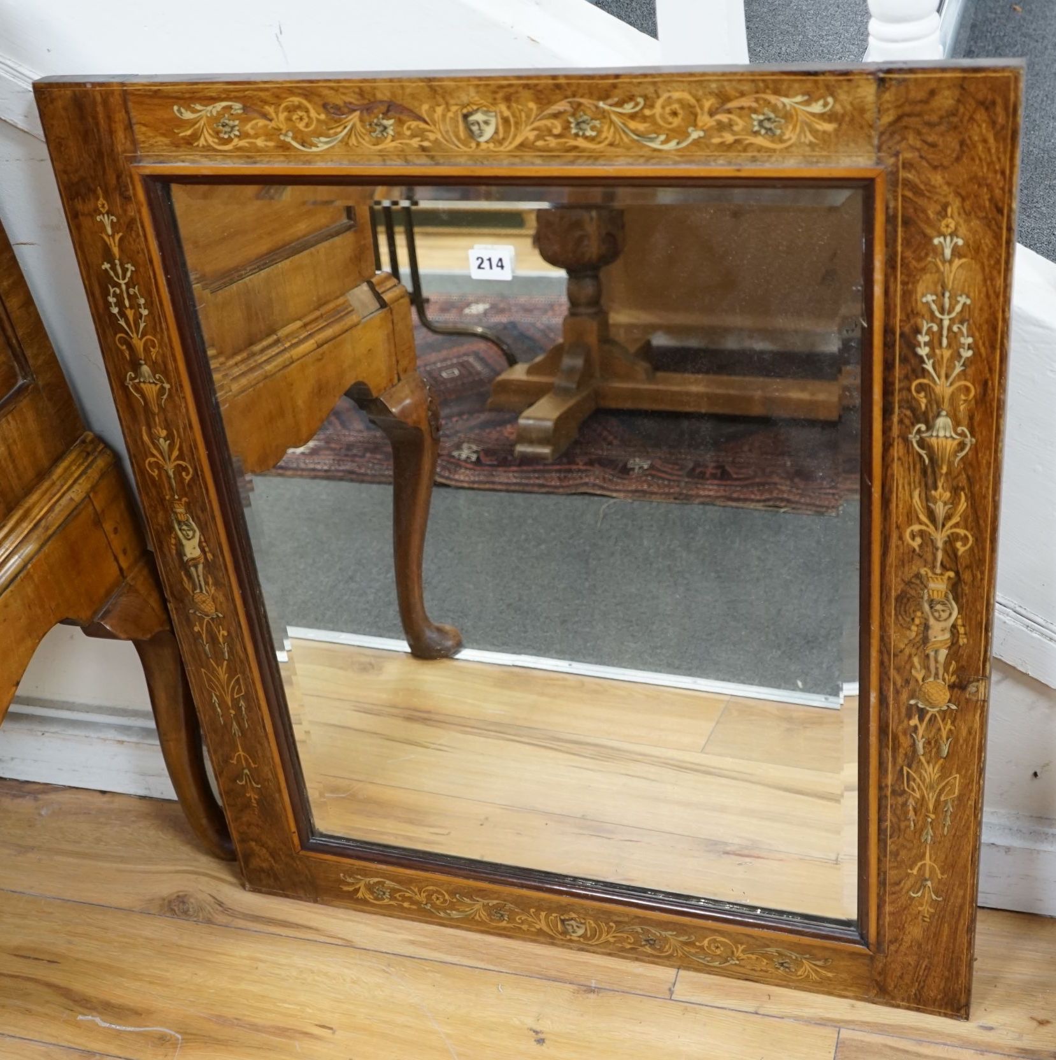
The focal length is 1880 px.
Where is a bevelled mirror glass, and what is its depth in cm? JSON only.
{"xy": [562, 518], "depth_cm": 158.2}
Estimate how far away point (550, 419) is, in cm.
153.5
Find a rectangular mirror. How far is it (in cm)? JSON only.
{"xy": [578, 488], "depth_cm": 156.4}
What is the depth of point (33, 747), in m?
1.906
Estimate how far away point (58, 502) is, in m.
1.550
